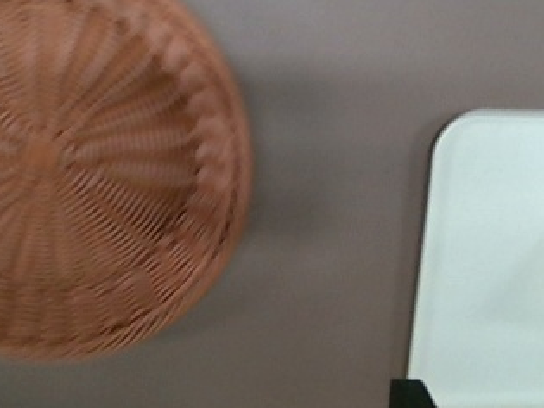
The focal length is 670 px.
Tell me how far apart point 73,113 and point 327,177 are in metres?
0.195

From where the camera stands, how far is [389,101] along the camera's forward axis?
501mm

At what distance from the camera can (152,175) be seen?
1.612ft

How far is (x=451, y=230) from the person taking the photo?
53.9 centimetres

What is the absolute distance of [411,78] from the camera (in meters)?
0.497

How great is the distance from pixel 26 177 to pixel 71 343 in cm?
12.7

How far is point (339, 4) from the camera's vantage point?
0.474 meters

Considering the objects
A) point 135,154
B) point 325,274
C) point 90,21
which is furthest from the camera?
point 325,274

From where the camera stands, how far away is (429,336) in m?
0.570

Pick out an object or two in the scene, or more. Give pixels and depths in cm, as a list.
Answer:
- tray [501, 268]: 55.4 cm

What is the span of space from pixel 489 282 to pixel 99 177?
0.323m

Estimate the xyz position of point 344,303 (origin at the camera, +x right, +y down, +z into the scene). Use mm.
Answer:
(59, 81, 555)

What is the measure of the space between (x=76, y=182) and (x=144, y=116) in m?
0.072

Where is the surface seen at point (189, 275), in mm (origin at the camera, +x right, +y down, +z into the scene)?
(-60, 51, 484)

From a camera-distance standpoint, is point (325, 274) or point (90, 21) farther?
point (325, 274)

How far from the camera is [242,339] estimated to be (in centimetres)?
55.9

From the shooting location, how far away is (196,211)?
1.607ft

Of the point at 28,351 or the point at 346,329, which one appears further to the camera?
the point at 346,329
